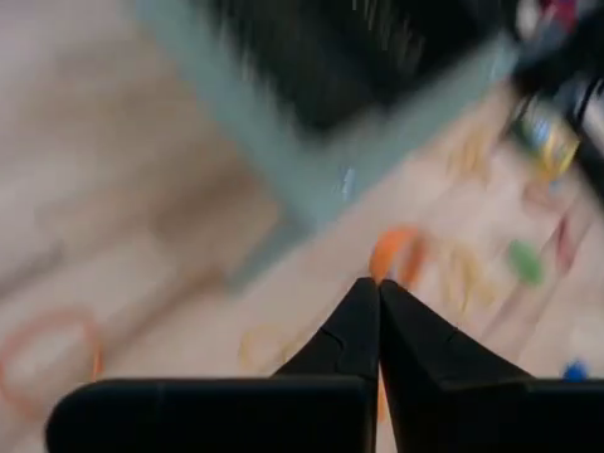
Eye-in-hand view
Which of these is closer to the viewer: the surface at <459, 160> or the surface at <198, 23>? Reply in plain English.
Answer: The nearer one is the surface at <198, 23>.
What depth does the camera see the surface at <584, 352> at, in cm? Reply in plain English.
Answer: The camera is 45.4 centimetres from the surface at <584, 352>.
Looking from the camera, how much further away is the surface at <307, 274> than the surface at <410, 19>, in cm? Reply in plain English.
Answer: Close to 12.1 centimetres.
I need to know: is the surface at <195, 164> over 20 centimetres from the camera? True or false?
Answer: True
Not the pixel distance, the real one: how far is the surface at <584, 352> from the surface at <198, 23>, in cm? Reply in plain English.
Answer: Roughly 52.8 centimetres in a straight line.
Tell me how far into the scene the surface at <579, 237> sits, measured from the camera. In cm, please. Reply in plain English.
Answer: About 51.8 centimetres.
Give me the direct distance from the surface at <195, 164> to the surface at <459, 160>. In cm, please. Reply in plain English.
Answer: Approximately 29.9 centimetres.
